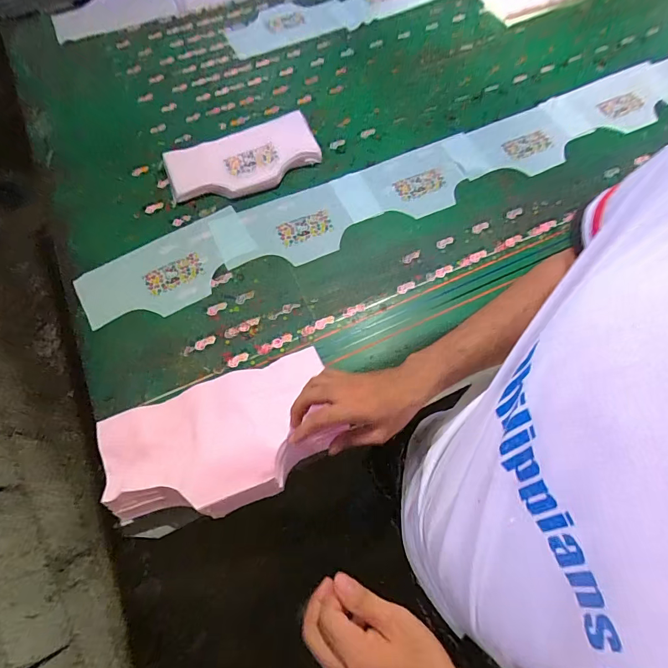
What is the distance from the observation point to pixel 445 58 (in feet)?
3.09

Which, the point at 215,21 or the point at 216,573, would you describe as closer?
the point at 215,21

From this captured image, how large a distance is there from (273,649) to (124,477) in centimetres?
127.2

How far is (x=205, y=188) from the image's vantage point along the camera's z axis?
0.75 meters

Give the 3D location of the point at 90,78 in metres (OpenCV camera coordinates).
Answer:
(-0.565, -0.591, 0.910)

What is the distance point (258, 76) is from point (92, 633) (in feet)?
4.83

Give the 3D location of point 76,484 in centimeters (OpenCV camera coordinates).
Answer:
(-89.6, 52.5, 136.7)

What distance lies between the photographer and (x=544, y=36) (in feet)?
3.20

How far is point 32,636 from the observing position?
887mm

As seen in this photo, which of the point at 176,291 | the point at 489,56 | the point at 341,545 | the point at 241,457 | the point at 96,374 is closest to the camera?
the point at 241,457

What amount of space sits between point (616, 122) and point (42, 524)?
1.77m

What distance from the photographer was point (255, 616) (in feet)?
4.61

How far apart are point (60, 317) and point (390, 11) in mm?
1730

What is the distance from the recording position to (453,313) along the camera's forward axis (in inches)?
26.21

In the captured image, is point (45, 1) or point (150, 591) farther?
point (150, 591)

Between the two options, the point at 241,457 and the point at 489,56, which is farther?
the point at 489,56

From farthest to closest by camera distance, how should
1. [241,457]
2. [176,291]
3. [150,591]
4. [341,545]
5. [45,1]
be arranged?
[341,545] > [150,591] > [45,1] > [176,291] > [241,457]

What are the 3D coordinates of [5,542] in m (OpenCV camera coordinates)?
(-0.802, 0.509, 0.960)

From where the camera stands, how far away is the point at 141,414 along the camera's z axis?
0.55 m

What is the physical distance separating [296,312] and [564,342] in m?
0.47

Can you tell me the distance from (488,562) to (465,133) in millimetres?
834

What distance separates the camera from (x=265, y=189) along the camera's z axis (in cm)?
77.6

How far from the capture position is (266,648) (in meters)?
1.37
